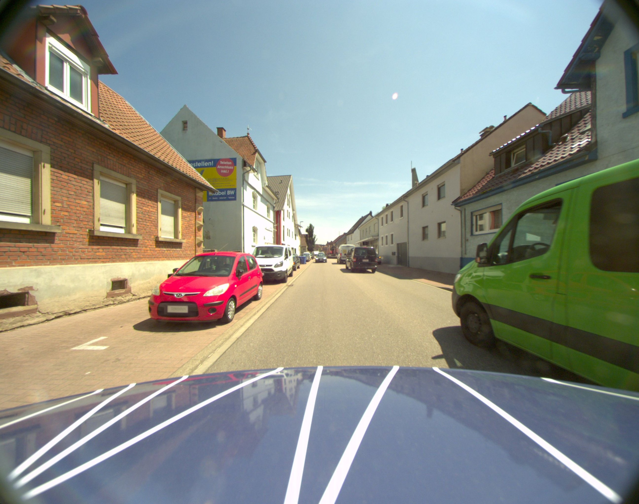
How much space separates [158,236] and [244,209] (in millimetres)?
8382

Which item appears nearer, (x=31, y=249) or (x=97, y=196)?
(x=31, y=249)

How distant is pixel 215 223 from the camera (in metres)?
15.7

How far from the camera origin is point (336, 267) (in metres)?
23.9

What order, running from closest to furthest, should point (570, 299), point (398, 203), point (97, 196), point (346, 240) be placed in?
point (570, 299), point (97, 196), point (398, 203), point (346, 240)

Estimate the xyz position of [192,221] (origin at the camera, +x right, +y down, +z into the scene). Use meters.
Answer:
(-5.61, -1.43, 9.79)

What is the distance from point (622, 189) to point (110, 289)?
31.2ft

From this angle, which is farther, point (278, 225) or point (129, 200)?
point (278, 225)

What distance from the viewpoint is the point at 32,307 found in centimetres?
445

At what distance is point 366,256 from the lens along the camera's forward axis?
51.0 ft

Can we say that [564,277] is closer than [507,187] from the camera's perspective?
Yes

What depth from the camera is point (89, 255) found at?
557 centimetres

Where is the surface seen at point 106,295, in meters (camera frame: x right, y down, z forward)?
(-5.63, 1.08, 5.88)

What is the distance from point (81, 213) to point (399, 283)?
39.9 ft

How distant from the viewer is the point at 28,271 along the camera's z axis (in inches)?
175

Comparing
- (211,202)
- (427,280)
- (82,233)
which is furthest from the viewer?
(211,202)

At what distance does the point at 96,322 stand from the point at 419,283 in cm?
1239

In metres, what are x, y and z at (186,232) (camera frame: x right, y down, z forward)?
(-5.61, -0.90, 9.37)

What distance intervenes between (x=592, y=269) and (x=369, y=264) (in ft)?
43.9

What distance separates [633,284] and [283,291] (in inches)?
360

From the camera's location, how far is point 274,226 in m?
24.8

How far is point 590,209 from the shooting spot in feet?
6.82

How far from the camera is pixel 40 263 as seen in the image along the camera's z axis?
182 inches
